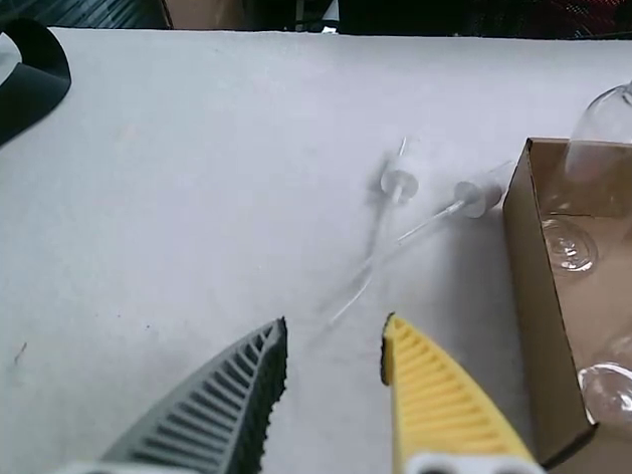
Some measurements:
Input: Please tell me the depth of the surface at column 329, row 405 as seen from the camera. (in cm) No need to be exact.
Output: About 20 centimetres
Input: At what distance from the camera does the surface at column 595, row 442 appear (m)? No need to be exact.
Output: About 0.14 metres
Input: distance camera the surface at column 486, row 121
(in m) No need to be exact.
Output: About 0.30 metres
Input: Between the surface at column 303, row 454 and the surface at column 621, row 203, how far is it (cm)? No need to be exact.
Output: About 17 centimetres
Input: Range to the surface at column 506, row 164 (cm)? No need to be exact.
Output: About 28 centimetres
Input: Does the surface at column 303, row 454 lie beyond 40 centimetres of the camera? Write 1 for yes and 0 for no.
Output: 0
